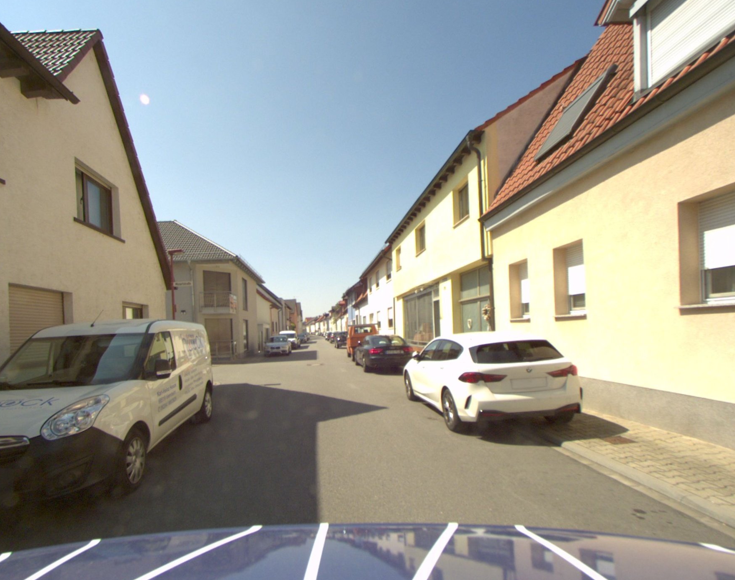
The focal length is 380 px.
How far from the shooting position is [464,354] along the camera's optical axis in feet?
18.9

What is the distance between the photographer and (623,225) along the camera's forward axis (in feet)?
19.9

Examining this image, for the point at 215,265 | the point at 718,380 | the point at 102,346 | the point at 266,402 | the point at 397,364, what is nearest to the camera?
the point at 102,346

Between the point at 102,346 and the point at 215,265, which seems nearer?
the point at 102,346

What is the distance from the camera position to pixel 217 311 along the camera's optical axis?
21320 mm

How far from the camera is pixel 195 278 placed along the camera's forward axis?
2125 centimetres

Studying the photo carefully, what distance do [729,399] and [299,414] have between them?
613 centimetres

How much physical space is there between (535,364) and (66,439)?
17.4ft

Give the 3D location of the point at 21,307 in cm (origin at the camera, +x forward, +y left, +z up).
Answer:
(589, 594, -28)

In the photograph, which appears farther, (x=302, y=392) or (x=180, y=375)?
(x=302, y=392)

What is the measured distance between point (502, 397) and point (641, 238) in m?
2.85

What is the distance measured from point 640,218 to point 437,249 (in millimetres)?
8695

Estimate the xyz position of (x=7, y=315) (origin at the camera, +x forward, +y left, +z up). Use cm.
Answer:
(559, 591, -39)

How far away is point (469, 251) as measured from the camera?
37.7 ft

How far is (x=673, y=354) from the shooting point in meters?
5.15

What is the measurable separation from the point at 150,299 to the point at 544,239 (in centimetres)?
1020

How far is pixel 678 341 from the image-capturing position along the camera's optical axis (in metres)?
5.09

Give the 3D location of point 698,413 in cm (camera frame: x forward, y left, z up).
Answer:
(477, -380, -147)

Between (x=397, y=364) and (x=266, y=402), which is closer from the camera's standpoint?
(x=266, y=402)

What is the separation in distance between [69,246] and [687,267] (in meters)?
9.97

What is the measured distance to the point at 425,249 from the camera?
17462 millimetres

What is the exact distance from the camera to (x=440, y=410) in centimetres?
607

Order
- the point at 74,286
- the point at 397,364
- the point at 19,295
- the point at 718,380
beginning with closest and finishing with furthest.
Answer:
the point at 718,380, the point at 19,295, the point at 74,286, the point at 397,364
